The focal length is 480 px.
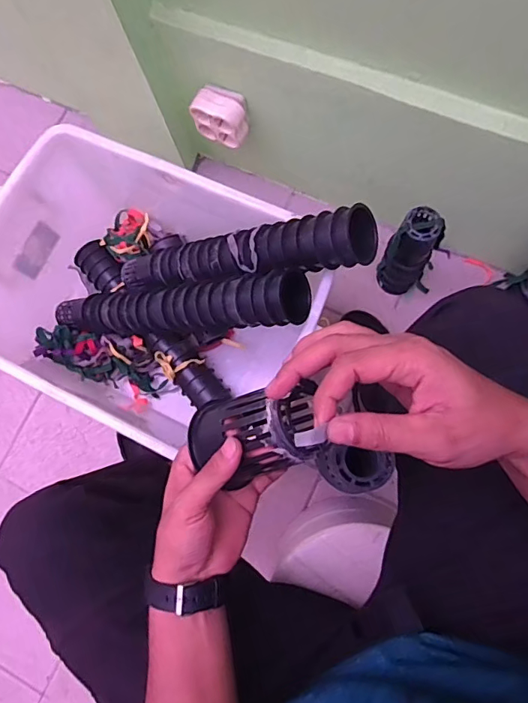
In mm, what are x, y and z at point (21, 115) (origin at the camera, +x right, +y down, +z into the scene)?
(-585, -570, 1148)

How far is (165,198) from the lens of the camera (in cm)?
86.5

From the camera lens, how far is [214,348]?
963 mm

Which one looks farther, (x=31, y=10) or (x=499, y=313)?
(x=31, y=10)

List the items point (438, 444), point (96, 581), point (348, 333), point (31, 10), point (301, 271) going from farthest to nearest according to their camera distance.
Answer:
1. point (31, 10)
2. point (301, 271)
3. point (96, 581)
4. point (348, 333)
5. point (438, 444)

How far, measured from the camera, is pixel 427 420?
0.278m

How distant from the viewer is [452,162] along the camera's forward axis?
34.23 inches

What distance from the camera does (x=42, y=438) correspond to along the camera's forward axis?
97.5 centimetres

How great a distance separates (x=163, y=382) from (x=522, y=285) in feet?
2.301

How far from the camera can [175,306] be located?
736 mm

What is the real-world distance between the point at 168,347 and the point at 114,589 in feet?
1.690

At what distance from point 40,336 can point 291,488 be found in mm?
552

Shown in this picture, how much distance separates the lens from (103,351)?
0.918m

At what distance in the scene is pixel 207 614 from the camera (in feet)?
1.209

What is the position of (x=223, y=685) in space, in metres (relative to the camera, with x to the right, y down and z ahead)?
(-0.030, 0.251, 0.358)

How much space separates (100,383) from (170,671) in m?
0.671

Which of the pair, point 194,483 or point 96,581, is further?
point 96,581

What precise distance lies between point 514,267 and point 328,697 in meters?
0.854

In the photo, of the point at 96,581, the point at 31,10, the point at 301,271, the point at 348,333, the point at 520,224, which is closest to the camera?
the point at 348,333

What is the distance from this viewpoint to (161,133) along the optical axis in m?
0.933

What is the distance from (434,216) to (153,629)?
69.6cm

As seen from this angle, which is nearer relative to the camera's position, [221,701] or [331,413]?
[331,413]

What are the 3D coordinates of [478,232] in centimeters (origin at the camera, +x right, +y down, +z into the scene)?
(42.4, -23.5, 94.0)
